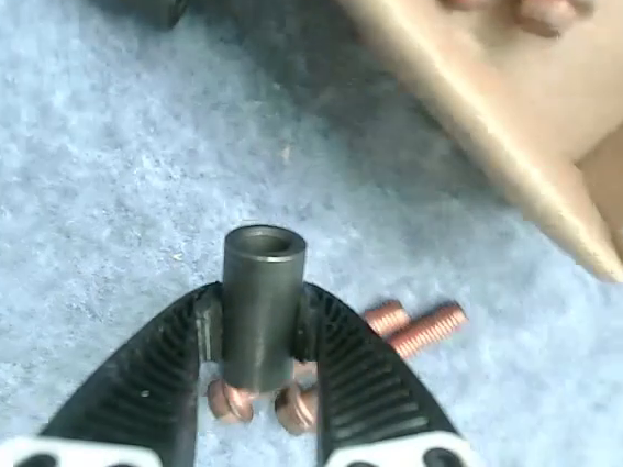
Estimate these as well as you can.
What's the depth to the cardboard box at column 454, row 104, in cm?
It's roughly 9.3 centimetres from the lens.

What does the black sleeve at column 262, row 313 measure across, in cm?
About 1.8 centimetres across.

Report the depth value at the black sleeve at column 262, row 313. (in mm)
About 109 millimetres.

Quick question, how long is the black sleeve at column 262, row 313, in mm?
I'd guess 39 millimetres.

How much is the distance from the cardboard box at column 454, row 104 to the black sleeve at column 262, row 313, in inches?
Around 2.3 inches.

